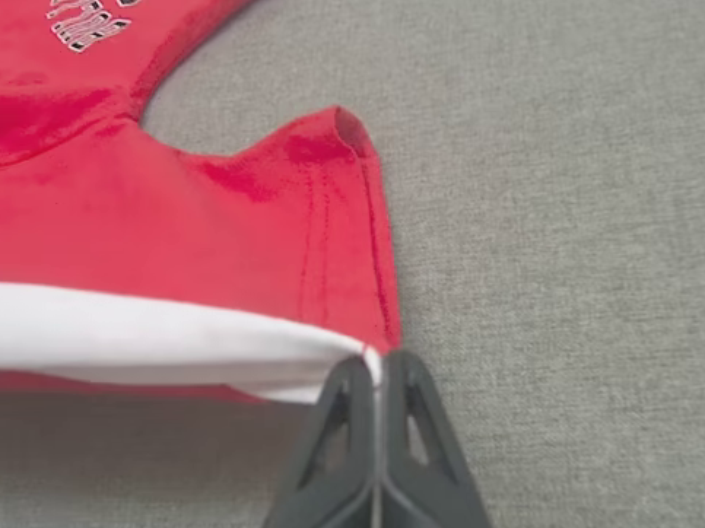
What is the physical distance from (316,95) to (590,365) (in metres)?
0.143

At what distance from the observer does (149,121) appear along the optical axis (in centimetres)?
27.9

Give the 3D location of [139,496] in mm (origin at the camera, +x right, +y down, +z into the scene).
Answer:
(-57, 62, 188)

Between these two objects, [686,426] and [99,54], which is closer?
[686,426]

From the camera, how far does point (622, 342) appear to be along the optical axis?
0.171 m

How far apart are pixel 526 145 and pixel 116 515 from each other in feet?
0.512

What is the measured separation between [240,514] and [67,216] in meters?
0.117

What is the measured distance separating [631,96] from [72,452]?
193 millimetres

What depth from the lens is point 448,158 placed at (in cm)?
22.3

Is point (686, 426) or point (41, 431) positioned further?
point (41, 431)

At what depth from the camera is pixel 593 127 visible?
21.3 centimetres

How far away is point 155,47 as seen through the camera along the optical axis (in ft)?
0.963

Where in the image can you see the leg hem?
(367, 363)

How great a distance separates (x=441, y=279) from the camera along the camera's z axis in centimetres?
19.7

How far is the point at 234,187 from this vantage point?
0.227 metres

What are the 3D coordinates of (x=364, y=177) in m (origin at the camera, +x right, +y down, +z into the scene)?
(0.003, -0.025, 0.212)

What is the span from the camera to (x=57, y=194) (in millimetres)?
245

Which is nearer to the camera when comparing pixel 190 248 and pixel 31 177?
pixel 190 248
